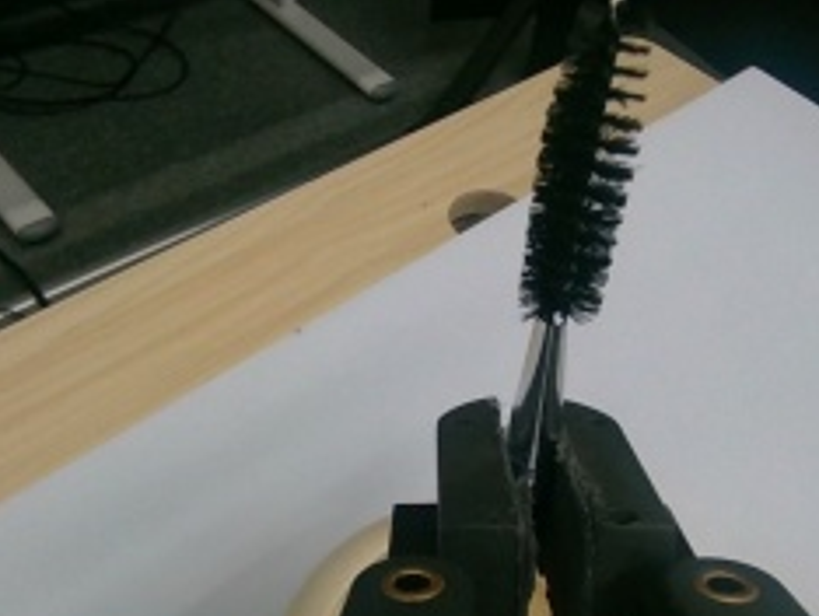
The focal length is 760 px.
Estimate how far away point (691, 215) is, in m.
0.431
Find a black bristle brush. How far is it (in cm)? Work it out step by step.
Pixel: (586, 155)
Edge pixels: (530, 235), (609, 248)
Size in pixels = √((609 − 530)² + (248 − 235)²) = 80 px
True size ≈ 1.0 cm
Depth = focal length × true size ÷ size in pixels = 760 × 1.0 ÷ 80 = 9.5 cm
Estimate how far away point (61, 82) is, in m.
1.475
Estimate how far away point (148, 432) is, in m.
0.309
